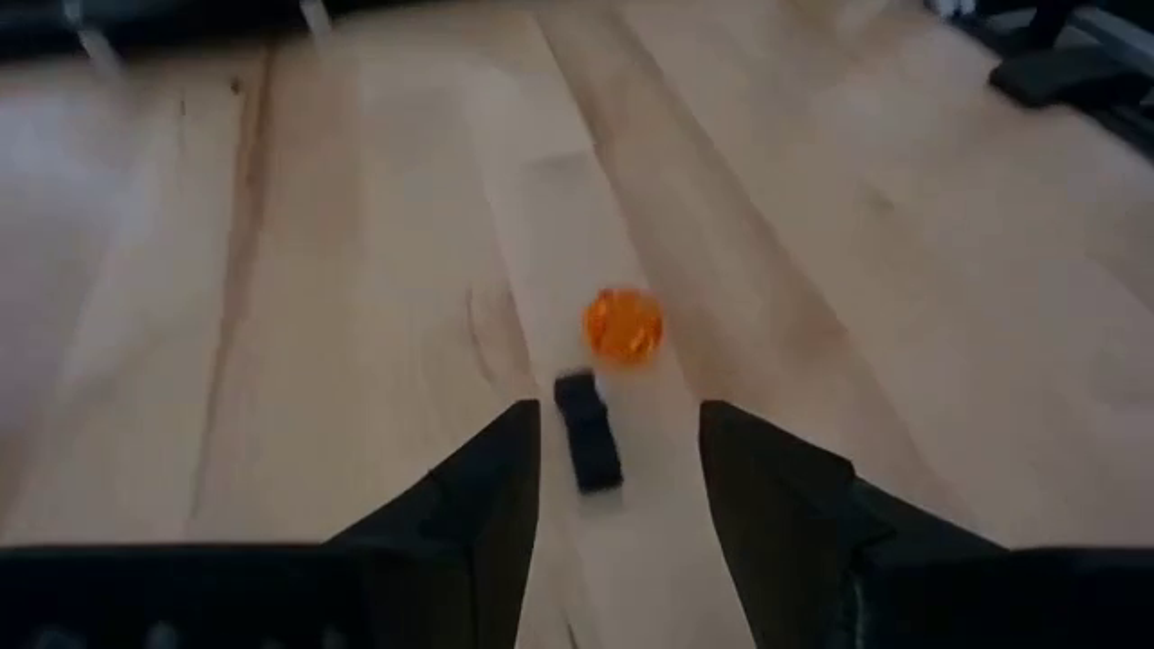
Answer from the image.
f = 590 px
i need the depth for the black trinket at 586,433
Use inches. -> 6.0 inches, roughly.
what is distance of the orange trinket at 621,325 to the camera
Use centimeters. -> About 17.3 centimeters from the camera.
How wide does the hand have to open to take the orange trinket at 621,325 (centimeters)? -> About 2.4 centimeters across.
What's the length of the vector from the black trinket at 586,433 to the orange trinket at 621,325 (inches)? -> Close to 1.5 inches.
